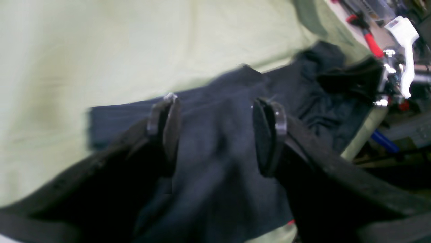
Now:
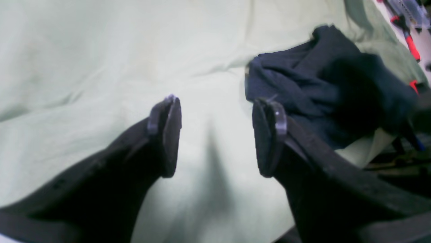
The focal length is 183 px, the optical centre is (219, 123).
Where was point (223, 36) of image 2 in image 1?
[156, 58]
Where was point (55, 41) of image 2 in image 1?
out of view
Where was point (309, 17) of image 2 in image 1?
[259, 26]
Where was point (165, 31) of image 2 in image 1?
[76, 60]
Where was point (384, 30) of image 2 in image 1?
[338, 33]
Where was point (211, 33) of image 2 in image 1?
[140, 57]
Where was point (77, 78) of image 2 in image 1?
out of view
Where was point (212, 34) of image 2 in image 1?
[142, 57]
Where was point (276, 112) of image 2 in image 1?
on the gripper
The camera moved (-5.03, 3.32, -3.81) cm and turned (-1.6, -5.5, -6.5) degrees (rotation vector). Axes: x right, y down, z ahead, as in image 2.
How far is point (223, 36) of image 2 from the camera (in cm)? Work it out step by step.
In image 1: (156, 58)
Lens distortion: small
Corrected for the turn = (156, 58) rotated by (1.6, 5.5, 6.5) degrees = (182, 48)
Disparity in x = 182 - 223 = -41 px
Pixels from centre = 182 - 219 = -37 px
Depth = (focal length · move right - pixels from centre · move ahead) / disparity = (183 · (-5.03) - (-37) · (-3.81)) / (-41) = (-920.49 - 140.97) / (-41) = -1061.46 / (-41) = 25.9 cm
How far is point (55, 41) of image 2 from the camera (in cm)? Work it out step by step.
In image 1: out of view, so can't triangulate
Depth by eye ≈ 19.3 cm
